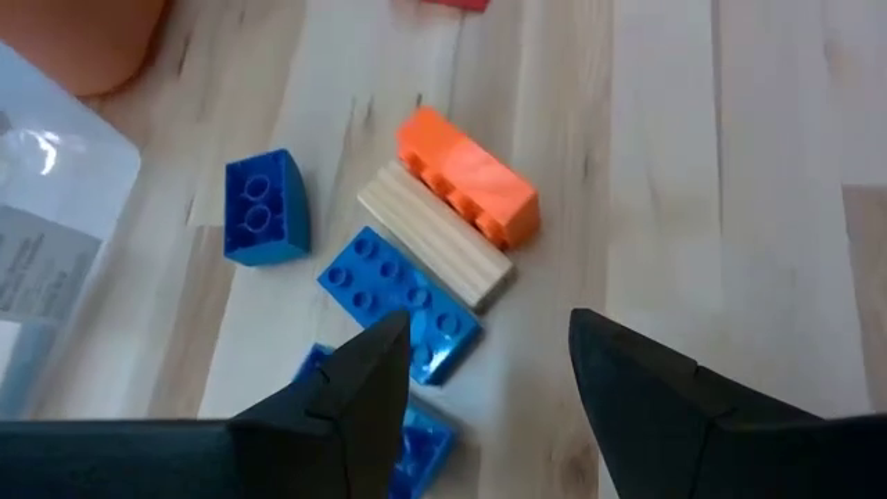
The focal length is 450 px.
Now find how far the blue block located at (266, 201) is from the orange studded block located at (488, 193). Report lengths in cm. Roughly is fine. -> 11
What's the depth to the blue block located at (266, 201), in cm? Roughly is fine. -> 21
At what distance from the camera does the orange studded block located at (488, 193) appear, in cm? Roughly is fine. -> 17
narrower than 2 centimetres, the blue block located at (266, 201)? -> No
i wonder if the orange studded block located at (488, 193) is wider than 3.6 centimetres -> No
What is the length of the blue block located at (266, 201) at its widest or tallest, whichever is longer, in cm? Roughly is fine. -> 5
